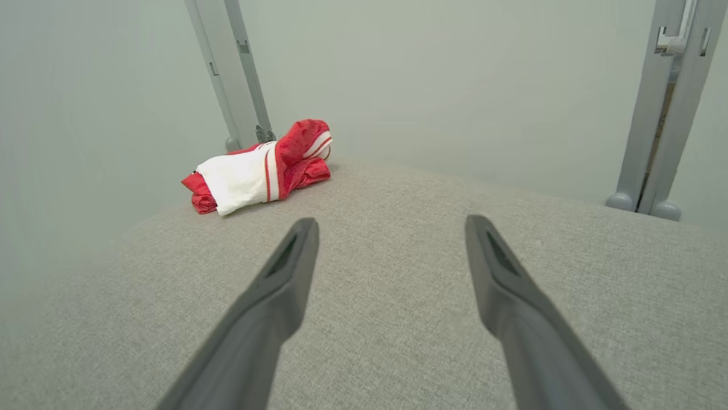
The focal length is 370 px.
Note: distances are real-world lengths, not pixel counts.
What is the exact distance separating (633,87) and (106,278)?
2.378 feet

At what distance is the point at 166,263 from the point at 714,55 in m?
0.717

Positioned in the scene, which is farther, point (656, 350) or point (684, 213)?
point (684, 213)

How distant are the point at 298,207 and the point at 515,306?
1.216ft

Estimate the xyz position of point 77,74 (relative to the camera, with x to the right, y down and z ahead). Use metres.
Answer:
(-0.630, -0.288, 0.802)

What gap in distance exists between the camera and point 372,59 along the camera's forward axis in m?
0.805

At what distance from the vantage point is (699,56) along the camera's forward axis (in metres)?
0.458

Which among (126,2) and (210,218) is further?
(126,2)

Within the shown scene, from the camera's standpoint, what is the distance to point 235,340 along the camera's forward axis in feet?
0.229

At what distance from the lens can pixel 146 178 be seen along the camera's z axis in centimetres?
95.9

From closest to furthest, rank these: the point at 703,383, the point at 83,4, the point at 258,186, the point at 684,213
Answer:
1. the point at 703,383
2. the point at 258,186
3. the point at 684,213
4. the point at 83,4

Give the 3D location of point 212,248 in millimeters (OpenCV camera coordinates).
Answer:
(-156, 46, 384)

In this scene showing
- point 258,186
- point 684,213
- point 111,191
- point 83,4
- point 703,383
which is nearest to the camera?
point 703,383

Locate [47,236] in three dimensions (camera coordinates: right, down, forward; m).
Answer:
(-0.713, 0.072, 0.828)

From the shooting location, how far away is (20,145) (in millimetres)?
758

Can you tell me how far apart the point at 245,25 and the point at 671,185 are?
1.053 meters

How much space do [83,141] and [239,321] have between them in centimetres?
99.5

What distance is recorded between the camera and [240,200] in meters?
0.437

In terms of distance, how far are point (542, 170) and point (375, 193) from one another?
0.400 metres

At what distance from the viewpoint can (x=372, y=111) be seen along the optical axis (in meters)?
0.878

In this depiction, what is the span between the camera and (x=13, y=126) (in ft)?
2.432

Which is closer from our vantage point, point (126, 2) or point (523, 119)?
point (523, 119)

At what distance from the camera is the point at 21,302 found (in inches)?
14.73
